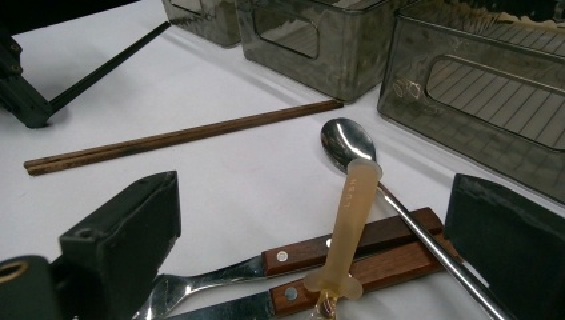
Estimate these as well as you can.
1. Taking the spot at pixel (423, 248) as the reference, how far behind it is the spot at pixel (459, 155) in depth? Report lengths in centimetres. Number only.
4.9
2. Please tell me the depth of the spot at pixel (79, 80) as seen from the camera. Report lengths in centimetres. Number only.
30.7
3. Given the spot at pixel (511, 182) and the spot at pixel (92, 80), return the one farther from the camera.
spot at pixel (92, 80)
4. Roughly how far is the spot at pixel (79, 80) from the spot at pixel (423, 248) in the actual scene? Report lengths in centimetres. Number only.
35.5
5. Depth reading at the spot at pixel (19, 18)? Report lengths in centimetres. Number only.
46.1
